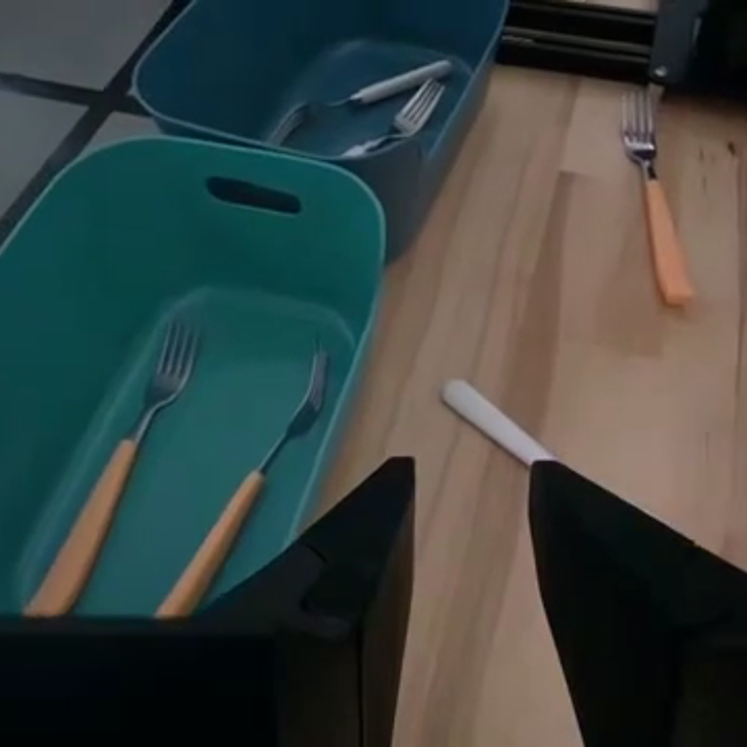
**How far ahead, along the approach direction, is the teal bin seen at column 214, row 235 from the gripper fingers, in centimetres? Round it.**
33

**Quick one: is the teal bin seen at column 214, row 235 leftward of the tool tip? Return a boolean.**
True

